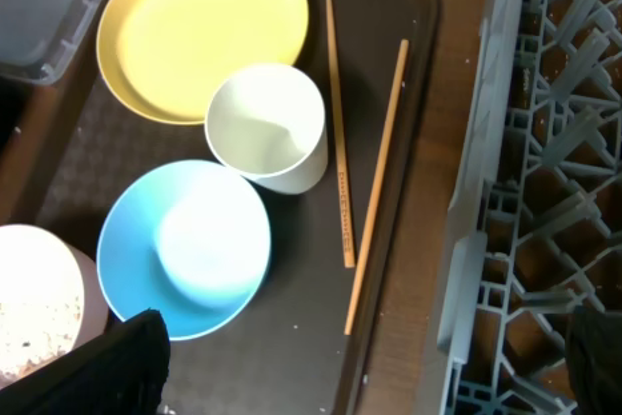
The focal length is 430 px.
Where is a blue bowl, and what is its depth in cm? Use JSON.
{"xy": [183, 255], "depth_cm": 33.1}
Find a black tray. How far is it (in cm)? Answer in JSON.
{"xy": [265, 376], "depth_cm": 30.6}
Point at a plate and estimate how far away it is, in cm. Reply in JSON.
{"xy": [207, 11], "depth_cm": 39.1}
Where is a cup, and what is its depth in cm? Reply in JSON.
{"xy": [265, 122], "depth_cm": 33.1}
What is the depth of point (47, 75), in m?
0.38
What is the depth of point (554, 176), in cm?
31.7
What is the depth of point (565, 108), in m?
0.33
